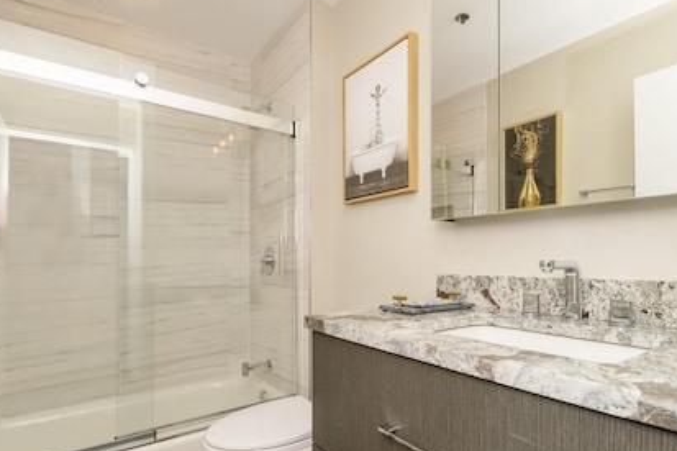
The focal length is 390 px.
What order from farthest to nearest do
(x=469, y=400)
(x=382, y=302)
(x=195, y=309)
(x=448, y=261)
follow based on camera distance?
(x=195, y=309) > (x=382, y=302) > (x=448, y=261) > (x=469, y=400)

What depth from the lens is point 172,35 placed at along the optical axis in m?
2.57

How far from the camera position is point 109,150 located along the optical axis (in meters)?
2.19

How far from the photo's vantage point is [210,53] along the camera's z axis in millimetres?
2724

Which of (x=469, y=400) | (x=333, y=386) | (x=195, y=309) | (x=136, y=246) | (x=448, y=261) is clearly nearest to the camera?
(x=469, y=400)

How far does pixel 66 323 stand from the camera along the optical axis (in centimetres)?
209

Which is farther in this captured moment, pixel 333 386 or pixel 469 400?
pixel 333 386

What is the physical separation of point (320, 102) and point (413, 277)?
108 cm

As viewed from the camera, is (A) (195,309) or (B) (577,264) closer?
(B) (577,264)

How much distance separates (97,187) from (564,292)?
2.28m

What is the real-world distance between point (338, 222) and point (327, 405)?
3.66ft

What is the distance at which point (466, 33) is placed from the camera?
1.44 metres

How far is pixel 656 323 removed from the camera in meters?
0.89

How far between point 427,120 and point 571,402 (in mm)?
1241

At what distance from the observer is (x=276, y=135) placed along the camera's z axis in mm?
2317

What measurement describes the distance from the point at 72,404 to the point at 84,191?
3.62ft

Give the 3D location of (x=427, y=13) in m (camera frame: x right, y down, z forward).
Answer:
(0.35, -0.80, 1.62)

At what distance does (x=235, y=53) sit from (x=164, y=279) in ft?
5.06

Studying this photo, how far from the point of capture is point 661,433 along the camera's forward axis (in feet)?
1.42

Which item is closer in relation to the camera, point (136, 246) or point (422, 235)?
point (422, 235)

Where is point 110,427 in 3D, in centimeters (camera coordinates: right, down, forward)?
(-101, 91, 170)

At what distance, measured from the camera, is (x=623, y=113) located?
101 cm

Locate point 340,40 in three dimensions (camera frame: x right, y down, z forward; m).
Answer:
(0.02, -0.92, 2.14)
